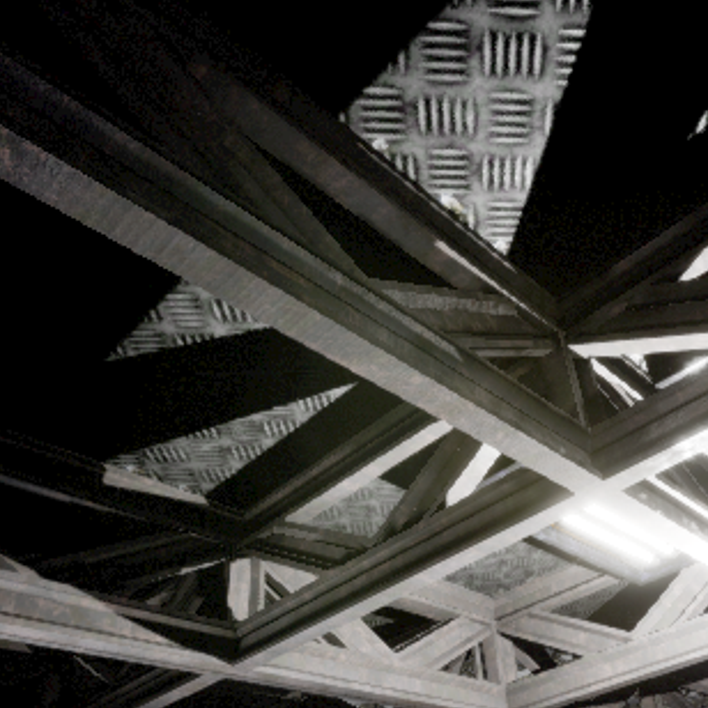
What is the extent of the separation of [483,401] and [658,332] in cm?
70

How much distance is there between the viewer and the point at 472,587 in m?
4.68

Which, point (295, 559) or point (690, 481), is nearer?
point (690, 481)

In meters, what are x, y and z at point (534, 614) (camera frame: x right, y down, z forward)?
(1.17, 1.70, 4.50)

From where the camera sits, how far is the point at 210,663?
10.6 ft

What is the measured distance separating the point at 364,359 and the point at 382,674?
9.04 feet

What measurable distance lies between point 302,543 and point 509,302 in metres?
1.59

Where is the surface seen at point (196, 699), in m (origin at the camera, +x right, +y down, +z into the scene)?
(-1.32, 2.96, 6.20)

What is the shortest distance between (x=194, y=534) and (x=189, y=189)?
2369 mm

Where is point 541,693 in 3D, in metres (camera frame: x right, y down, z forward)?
(1.16, 2.10, 4.24)

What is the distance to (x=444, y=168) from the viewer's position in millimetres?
2308

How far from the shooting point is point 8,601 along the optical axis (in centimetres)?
289

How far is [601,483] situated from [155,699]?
2583mm

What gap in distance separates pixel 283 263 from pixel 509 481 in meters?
1.23

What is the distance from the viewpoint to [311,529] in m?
3.28

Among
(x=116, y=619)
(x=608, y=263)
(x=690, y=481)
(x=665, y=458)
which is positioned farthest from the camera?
(x=116, y=619)

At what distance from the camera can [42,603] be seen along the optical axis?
2967 mm

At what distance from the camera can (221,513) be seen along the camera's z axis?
12.3 feet

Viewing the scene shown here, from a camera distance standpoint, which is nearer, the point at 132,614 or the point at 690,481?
the point at 690,481

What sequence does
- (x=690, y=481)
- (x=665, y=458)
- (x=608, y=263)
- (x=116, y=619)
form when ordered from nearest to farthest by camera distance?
(x=665, y=458) → (x=608, y=263) → (x=690, y=481) → (x=116, y=619)

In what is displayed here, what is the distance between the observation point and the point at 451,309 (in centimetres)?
216

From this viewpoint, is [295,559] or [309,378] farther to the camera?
[295,559]

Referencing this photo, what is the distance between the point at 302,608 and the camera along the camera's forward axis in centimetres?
315
